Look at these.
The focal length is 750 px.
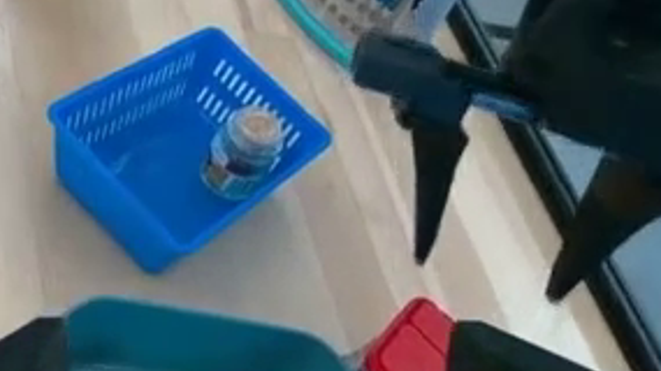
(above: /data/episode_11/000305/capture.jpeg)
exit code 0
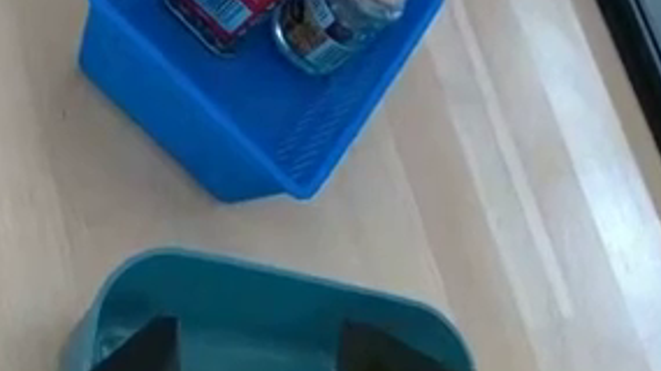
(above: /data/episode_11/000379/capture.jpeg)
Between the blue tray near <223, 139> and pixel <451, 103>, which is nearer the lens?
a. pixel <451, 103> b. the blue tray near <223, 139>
b.
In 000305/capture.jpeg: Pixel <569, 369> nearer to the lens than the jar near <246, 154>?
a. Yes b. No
a.
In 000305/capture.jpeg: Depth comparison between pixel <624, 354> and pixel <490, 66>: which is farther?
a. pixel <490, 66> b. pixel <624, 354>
a.
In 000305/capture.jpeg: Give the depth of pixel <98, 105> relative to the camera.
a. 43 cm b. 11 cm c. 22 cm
a.
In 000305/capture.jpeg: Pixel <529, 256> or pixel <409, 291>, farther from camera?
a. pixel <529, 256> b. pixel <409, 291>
a.
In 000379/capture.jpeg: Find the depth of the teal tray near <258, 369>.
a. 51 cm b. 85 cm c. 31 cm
c.
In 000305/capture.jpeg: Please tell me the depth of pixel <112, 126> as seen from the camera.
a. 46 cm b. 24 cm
a.
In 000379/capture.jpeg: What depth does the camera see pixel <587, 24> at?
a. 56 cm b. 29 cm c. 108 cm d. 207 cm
a.
